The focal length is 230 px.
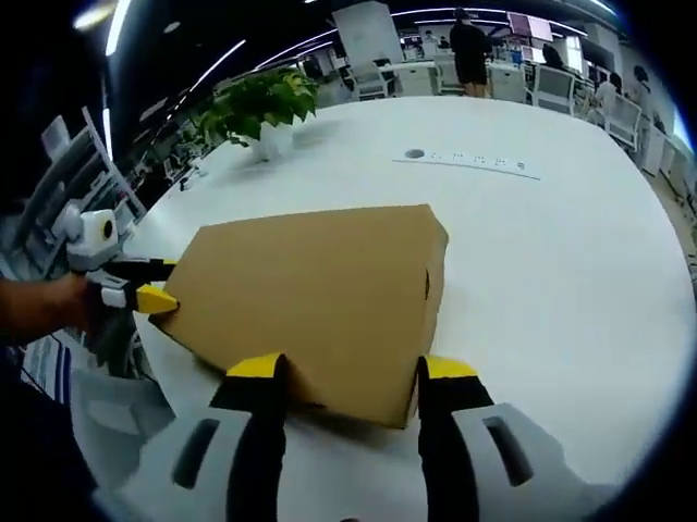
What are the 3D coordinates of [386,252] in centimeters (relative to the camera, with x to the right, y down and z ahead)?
(2.3, -0.3, 14.2)

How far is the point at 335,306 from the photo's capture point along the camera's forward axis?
13.0cm

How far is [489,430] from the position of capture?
0.05 metres

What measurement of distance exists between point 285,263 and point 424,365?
118mm

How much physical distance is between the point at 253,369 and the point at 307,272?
77mm

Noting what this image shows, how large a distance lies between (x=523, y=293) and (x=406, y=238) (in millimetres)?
155

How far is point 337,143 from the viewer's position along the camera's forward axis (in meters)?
0.57

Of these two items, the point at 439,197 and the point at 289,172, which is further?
the point at 289,172

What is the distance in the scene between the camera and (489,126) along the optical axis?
0.44 meters

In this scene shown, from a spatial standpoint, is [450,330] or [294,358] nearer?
[294,358]

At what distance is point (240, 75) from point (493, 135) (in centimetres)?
729.9

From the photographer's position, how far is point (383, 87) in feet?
8.18

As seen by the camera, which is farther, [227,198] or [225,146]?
[225,146]

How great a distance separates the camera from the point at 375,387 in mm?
96

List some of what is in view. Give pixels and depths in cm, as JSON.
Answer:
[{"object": "white counter", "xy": [545, 261], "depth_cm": 19.3}, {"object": "potted plant", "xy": [263, 107], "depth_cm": 49.4}, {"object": "closed brown shoe box", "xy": [310, 299], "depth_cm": 13.8}]

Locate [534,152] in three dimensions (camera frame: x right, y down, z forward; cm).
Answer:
(38.6, -21.9, 32.5)

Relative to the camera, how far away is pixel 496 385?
14.2 cm

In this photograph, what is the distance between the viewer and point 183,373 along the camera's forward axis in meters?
0.24
